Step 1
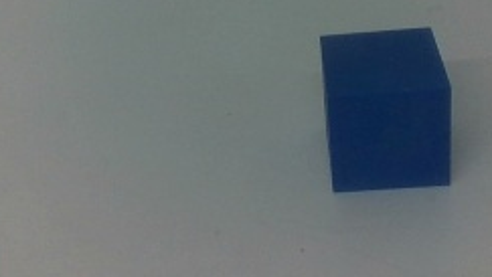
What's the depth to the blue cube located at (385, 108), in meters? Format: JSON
{"answer_m": 0.373}
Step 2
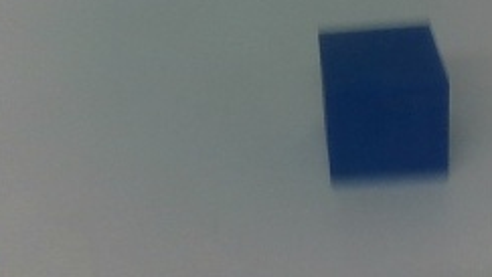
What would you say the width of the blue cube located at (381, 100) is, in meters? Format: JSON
{"answer_m": 0.050}
